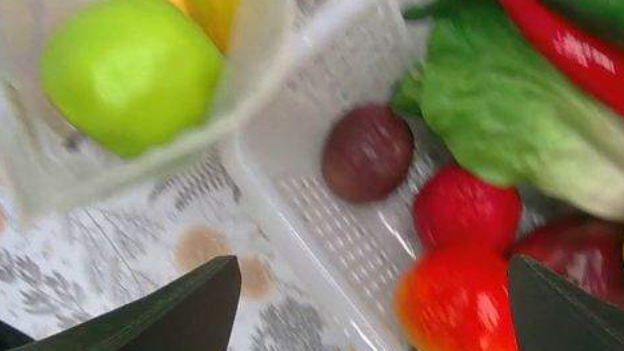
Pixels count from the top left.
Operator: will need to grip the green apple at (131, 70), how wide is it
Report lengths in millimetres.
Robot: About 64 millimetres
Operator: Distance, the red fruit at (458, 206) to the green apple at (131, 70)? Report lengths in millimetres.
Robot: About 175 millimetres
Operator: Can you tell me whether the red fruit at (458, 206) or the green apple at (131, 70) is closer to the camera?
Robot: The green apple
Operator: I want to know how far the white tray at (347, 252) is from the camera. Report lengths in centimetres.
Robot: About 29.4 centimetres
